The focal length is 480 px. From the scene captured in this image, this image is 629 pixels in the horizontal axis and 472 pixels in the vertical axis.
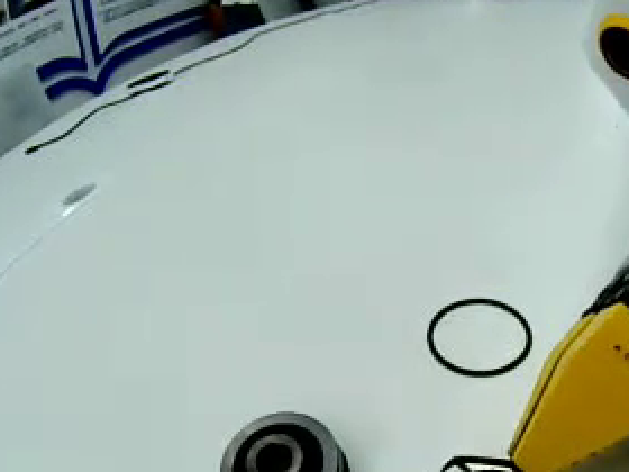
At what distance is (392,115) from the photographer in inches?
16.61

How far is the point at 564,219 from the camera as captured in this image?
0.781 ft

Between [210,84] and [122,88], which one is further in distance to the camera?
[122,88]

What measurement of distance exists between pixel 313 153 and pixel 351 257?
0.496 feet

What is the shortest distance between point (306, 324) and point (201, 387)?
57 millimetres

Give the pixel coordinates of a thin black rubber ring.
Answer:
(475, 468)

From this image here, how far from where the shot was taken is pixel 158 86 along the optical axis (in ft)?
2.756

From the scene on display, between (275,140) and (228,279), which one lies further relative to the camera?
(275,140)

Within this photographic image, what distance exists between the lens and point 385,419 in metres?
0.164

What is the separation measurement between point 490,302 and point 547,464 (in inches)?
4.43

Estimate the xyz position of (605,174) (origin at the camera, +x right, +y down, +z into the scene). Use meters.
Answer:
(0.188, -0.045, 0.270)

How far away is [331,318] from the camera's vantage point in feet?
0.712

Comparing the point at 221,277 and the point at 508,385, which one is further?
the point at 221,277

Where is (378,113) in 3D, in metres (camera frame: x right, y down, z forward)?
(0.055, -0.114, 0.435)

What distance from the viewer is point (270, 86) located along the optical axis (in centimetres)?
61.0

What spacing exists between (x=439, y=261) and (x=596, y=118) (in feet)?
0.791

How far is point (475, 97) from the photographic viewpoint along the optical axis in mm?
430

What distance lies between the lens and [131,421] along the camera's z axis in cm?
19.5
